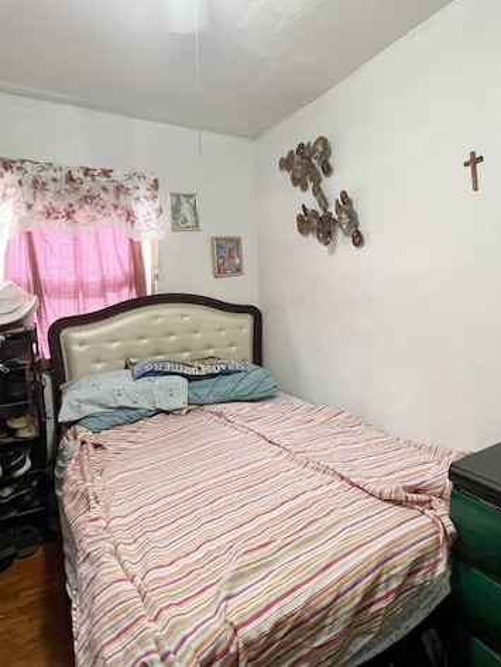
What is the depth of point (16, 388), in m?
2.107
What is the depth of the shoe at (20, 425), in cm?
213.7
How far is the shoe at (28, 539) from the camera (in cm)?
210.4
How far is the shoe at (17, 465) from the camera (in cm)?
208.0
